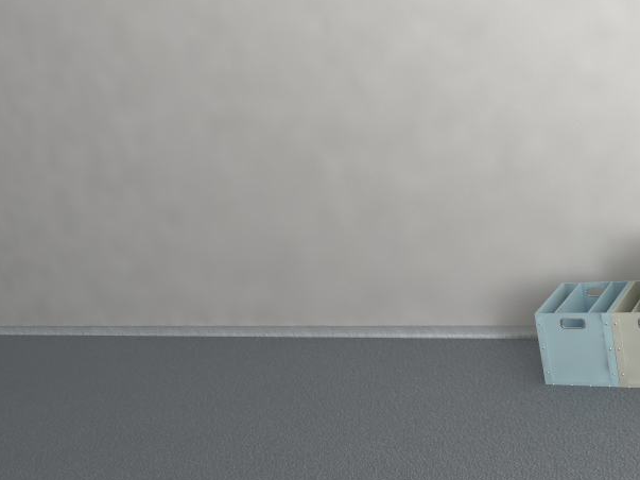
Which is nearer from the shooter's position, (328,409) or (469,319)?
(328,409)

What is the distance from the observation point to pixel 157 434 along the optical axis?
103 inches

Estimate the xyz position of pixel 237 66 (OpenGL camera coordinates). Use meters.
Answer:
(-0.27, 0.57, -3.07)

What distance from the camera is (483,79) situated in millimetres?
2682

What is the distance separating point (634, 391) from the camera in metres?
2.34

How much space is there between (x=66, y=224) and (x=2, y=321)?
0.69 metres

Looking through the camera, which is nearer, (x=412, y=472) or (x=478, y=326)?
(x=412, y=472)

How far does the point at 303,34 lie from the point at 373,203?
0.57 m

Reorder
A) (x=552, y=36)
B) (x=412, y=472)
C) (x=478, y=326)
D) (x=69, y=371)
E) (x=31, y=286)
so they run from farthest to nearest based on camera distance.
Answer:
(x=31, y=286) > (x=69, y=371) > (x=478, y=326) > (x=552, y=36) > (x=412, y=472)

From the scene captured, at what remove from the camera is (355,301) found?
311cm

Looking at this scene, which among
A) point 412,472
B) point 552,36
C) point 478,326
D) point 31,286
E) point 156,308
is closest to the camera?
point 412,472

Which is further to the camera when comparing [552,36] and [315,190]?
[315,190]

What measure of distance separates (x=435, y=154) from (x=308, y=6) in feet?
1.97

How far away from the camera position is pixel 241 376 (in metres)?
2.96

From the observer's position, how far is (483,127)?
2.72m

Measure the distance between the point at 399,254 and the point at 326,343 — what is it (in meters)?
0.40

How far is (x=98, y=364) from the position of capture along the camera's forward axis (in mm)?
3362

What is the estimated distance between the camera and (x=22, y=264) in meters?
3.90

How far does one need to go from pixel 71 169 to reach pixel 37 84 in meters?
0.35

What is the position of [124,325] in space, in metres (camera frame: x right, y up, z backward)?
(-0.77, -0.34, -3.69)

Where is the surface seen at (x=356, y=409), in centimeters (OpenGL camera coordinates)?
(10, -45, -255)

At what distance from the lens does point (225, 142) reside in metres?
3.19

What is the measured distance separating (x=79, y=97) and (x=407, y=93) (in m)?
1.33
